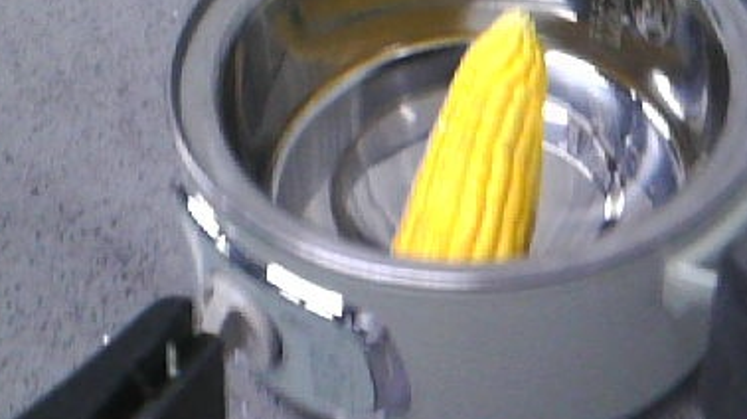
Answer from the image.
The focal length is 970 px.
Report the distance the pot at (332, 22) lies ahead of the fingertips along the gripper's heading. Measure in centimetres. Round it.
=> 35 centimetres in the pointing direction.
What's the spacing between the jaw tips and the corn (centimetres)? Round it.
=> About 27 centimetres from the corn.
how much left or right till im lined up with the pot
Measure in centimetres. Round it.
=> Best guess: 6 centimetres to the left.
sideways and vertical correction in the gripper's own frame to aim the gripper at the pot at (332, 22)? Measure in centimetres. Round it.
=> Shift 6 centimetres to the left and 6 centimetres down.
